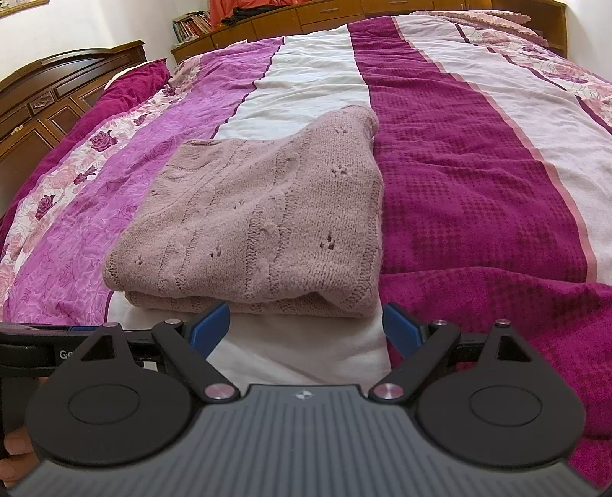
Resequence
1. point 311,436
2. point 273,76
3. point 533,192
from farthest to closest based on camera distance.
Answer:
point 273,76
point 533,192
point 311,436

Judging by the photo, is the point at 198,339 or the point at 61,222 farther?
the point at 61,222

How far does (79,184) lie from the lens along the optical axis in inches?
23.60

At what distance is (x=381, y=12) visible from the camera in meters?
1.74

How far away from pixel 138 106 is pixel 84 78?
0.65 meters

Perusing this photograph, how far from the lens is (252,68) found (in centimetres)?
86.2

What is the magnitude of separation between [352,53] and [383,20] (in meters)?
0.34

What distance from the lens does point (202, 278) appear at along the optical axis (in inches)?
7.08

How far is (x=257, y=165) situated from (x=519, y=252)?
224 mm

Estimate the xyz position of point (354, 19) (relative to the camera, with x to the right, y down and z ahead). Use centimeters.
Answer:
(40.4, -179.8, 181.5)

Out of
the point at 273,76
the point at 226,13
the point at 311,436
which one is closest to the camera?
the point at 311,436

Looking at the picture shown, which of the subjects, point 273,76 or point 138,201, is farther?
point 273,76

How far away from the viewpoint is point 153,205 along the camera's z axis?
24.4cm

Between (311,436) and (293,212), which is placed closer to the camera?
(311,436)

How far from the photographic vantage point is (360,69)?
0.58 metres

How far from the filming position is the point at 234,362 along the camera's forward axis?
18.6cm

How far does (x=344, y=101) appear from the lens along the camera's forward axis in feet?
1.46

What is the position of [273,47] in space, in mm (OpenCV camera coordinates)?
(-126, -774, 967)

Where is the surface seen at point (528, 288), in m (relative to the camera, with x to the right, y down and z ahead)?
(0.137, 0.031, 0.134)

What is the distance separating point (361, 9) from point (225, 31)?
1.17 metres

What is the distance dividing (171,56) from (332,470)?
2938 mm

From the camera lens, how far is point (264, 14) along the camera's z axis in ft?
6.01

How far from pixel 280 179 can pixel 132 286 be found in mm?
148
